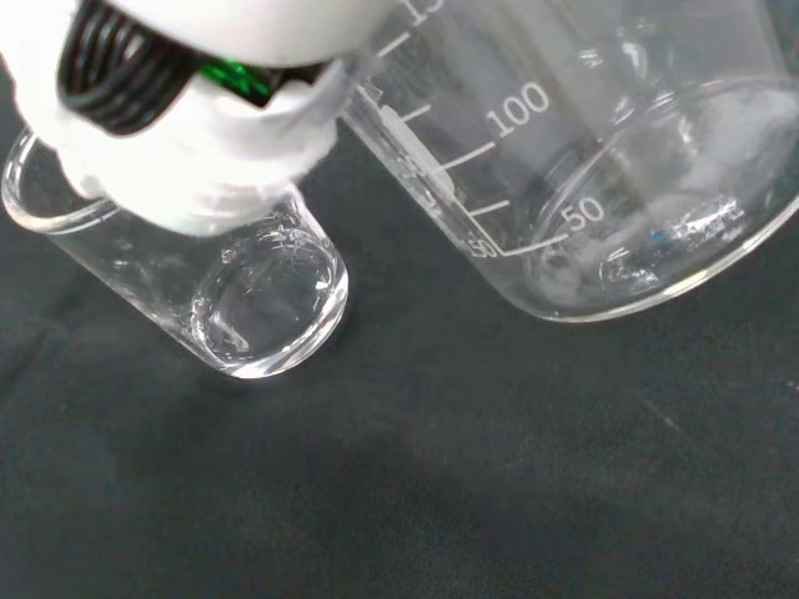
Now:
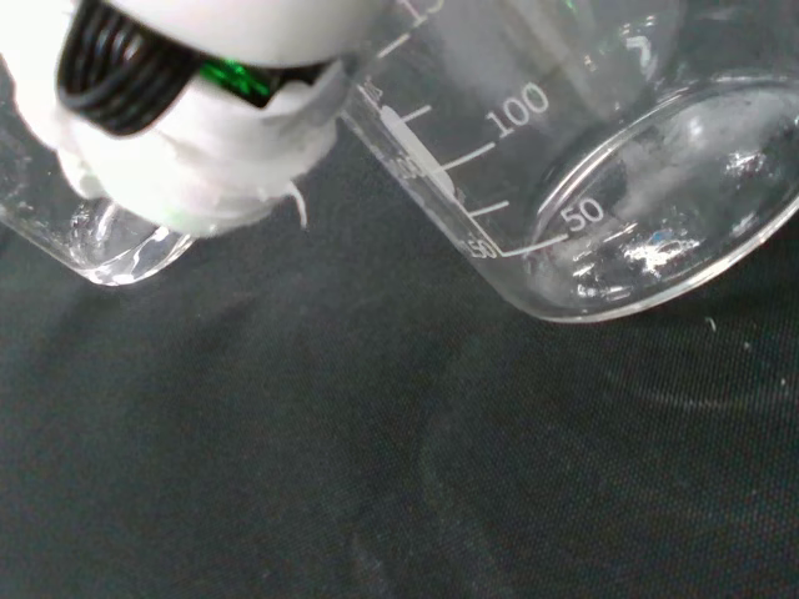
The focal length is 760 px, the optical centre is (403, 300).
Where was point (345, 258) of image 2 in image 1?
[479, 414]
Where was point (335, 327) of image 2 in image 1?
[477, 481]
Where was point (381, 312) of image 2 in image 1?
[520, 478]
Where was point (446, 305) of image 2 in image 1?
[580, 487]
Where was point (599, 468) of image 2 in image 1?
out of view
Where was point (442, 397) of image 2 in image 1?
[584, 573]
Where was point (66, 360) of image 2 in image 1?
[196, 444]
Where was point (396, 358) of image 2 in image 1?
[538, 526]
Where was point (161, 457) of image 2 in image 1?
[318, 568]
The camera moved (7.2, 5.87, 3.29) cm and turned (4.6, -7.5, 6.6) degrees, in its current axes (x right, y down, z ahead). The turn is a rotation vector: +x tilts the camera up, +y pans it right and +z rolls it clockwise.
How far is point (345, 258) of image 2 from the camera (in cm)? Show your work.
Same point in image 1: (479, 414)
Lens distortion: small
Without the rotation = (479, 414) rotated by (-4.6, 7.5, -6.6) degrees = (600, 465)
Shift in x = 600 - 345 = 255 px
Pixels from centre = 600 - 403 = 197 px
Depth = (focal length * move right - pixels from centre * move ahead) / shift = (760 * 7.2 - 197 * 3.29) / 255 = (5472 - 648.13) / 255 = 4823.87 / 255 = 18.9 cm
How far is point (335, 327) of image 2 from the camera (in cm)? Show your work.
Same point in image 1: (477, 481)
Lens distortion: small
Without the rotation = (477, 481) rotated by (-4.6, 7.5, -6.6) degrees = (607, 536)
Shift in x = 607 - 335 = 272 px
Pixels from centre = 607 - 403 = 204 px
Depth = (focal length * move right - pixels from centre * move ahead) / shift = (760 * 7.2 - 204 * 3.29) / 272 = (5472 - 671.16) / 272 = 4800.84 / 272 = 17.7 cm
